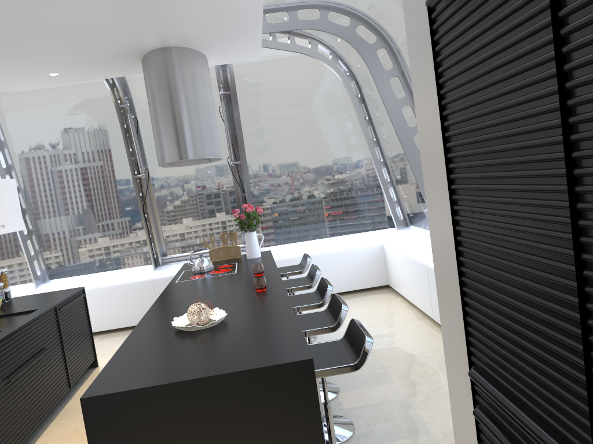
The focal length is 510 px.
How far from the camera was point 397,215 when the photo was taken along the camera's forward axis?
720 cm

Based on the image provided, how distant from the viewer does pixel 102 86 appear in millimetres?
6100

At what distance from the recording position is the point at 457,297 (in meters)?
1.63

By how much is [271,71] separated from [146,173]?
6.80 ft

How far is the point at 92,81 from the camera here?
6.01 metres

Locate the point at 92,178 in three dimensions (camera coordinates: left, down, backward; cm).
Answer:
(263, -56, -660)

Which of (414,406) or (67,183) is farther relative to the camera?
(67,183)

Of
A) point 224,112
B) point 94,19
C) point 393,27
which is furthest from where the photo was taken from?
point 224,112

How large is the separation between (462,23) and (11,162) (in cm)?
645

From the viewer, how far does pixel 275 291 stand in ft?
12.2

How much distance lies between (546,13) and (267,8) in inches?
165

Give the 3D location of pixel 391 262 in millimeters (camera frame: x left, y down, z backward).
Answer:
(-1215, 514, -6552)

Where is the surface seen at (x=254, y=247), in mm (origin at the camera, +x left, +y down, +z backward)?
(453, 278, -5545)

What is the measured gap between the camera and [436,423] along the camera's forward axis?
10.6 feet

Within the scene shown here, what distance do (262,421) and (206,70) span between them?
3442 millimetres

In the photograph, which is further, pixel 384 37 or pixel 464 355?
pixel 384 37

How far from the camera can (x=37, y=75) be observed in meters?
4.66

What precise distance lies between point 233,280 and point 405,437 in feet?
6.37

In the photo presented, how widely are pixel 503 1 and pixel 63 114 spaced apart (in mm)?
6195

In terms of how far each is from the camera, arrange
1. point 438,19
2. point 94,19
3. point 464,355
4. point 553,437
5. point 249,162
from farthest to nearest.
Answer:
point 249,162 > point 94,19 > point 464,355 > point 438,19 > point 553,437

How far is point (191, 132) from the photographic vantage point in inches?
175

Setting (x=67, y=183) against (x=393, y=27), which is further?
(x=67, y=183)

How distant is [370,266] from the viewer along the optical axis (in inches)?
271
